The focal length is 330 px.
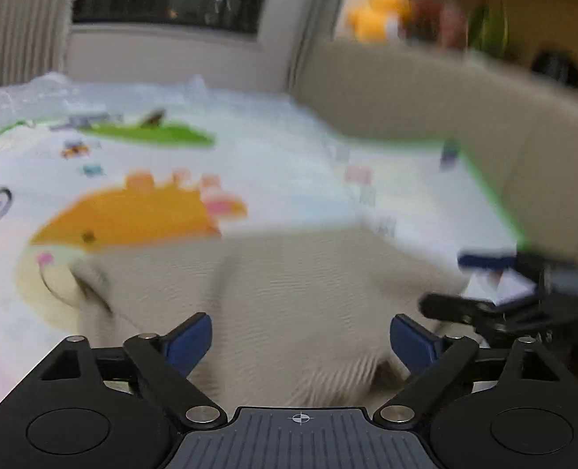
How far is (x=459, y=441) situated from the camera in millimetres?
45

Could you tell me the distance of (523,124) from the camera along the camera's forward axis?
1.513ft

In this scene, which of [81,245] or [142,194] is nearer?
[81,245]

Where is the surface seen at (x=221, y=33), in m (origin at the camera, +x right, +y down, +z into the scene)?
(-0.434, -1.274, 1.779)

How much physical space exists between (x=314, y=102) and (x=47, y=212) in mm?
1129

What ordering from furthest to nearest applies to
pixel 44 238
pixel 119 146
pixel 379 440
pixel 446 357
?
pixel 119 146, pixel 44 238, pixel 446 357, pixel 379 440

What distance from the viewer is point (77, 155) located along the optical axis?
0.40 meters

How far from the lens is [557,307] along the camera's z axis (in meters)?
0.14

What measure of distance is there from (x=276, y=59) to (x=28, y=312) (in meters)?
2.15

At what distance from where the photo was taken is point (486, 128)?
0.54 meters

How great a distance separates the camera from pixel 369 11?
1.07m

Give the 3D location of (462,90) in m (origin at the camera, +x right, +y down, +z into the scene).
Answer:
(0.371, -0.315, 0.593)

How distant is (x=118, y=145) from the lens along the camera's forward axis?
17.78 inches

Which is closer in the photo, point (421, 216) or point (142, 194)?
point (142, 194)

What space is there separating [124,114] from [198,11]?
168.9 cm

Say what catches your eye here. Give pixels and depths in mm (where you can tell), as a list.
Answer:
- yellow plush toy (382, 8): 1042 mm
- colourful play mat (280, 167): 505 mm
- beige ribbed garment (298, 291)

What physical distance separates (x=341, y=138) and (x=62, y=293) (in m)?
0.67

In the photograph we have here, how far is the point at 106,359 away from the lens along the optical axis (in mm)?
82
